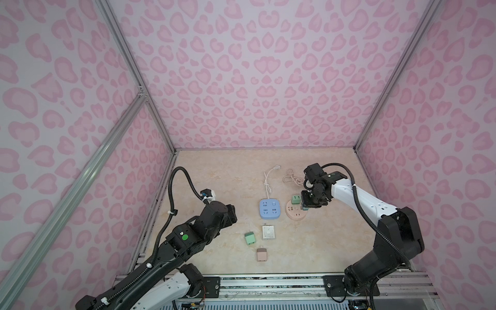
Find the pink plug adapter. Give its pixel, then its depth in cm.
(261, 253), 81.8 cm
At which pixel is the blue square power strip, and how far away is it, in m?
(270, 208), 0.933 m
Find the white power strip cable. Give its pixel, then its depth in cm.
(277, 167), 111.2 cm
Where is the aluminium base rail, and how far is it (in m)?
(394, 284), 0.761 m
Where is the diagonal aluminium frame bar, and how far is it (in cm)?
(68, 203), 54.8 cm
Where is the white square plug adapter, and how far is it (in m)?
(268, 231), 0.867 m
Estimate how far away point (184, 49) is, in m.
0.84
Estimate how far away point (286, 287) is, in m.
0.76
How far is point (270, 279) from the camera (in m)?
0.78
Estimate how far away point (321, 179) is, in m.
0.64
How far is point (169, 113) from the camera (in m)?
1.07
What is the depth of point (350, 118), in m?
1.11
